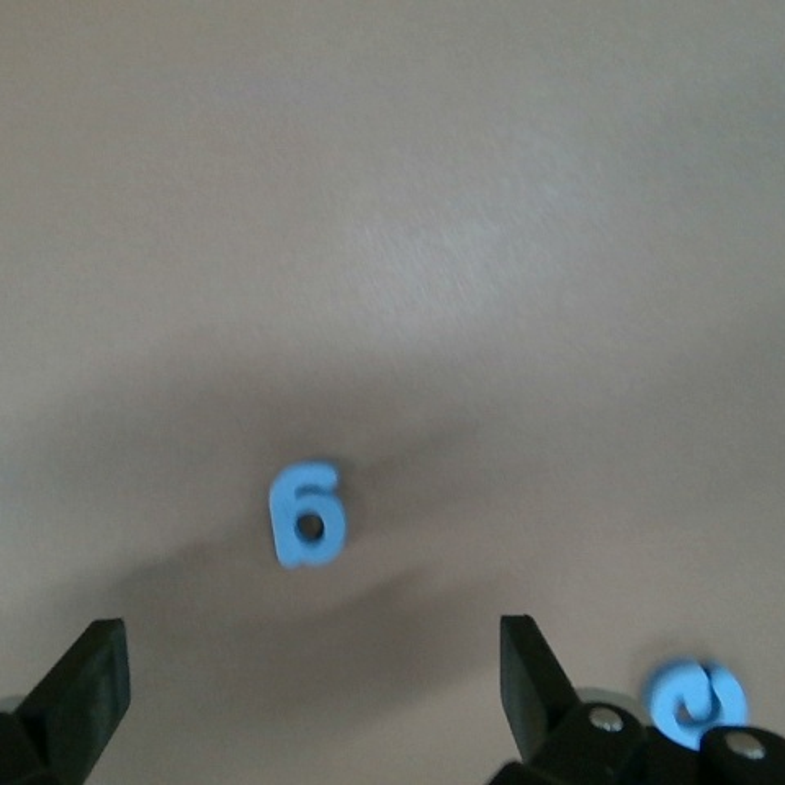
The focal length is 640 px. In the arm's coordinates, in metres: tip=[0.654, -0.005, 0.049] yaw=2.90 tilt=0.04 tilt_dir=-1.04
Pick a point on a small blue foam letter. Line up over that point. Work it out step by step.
Small blue foam letter: pixel (305, 489)
Spot straight below the gripper: (326, 564)
Offset right in the picture ≈ -0.006 m
Offset up in the picture ≈ 0.026 m
Picture right, in the arm's axes = (cos(yaw), sin(yaw)) = (cos(2.90), sin(2.90)) = (-0.971, 0.239)
Picture up, in the arm's axes = (-sin(yaw), cos(yaw)) = (-0.239, -0.971)
Move = offset right × picture right + offset up × picture up = -0.006 × (-0.971, 0.239) + 0.026 × (-0.239, -0.971) = (0.000, -0.027) m
Goal = tip + move = (0.654, -0.005) + (0.000, -0.027) = (0.654, -0.032) m
Distance to move = √(0.000² + (-0.027)²) = 0.027 m
Lined up before the move (within 0.02 m)? 0.027 ≥ 0.02, so no
